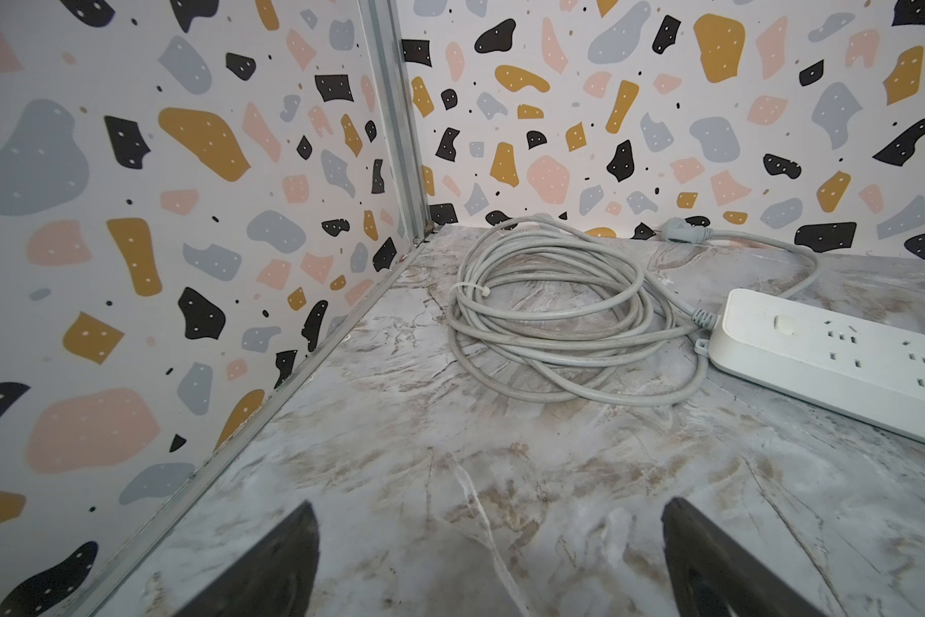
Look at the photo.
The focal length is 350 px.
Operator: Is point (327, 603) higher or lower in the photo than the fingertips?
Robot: lower
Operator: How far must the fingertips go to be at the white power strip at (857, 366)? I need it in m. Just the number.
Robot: 0.280
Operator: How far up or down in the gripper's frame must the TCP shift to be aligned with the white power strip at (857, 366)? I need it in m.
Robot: down 0.039
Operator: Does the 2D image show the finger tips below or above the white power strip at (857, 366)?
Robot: below
